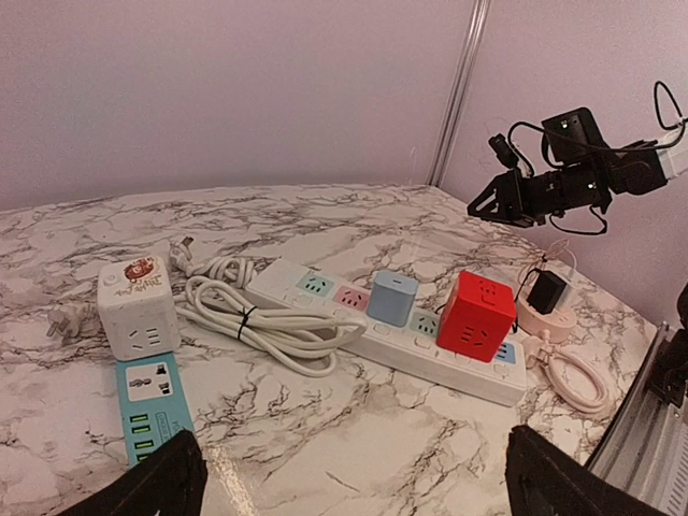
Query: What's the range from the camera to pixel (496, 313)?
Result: about 30.4 centimetres
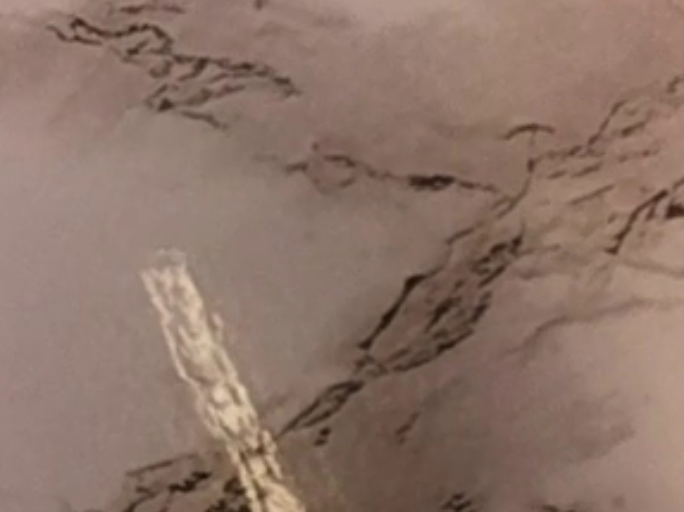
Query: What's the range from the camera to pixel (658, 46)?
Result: about 12.0 centimetres
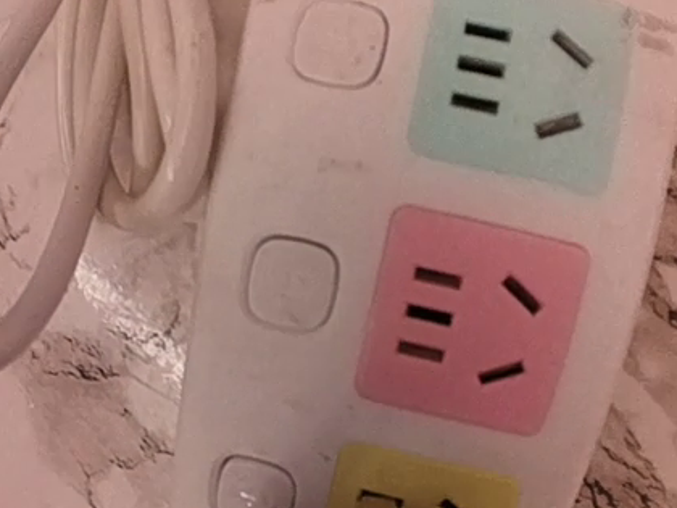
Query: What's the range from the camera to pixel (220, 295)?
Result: about 9.7 centimetres
